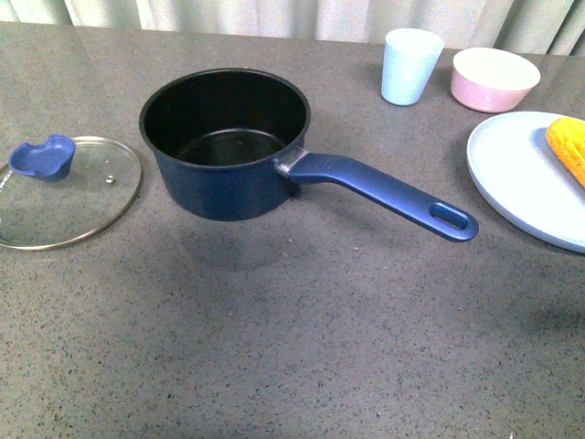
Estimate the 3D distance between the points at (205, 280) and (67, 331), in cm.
12.1
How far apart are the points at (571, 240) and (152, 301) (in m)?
0.415
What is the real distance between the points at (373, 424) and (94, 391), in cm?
21.6
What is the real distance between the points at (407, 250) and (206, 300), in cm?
20.6
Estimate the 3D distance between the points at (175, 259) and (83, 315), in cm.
9.1
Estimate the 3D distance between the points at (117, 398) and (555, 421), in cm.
33.4
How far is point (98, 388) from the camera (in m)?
0.279
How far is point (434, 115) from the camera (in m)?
0.524
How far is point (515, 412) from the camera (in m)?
0.275
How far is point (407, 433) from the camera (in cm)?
26.5
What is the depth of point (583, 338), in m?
0.314
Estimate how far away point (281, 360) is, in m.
0.293
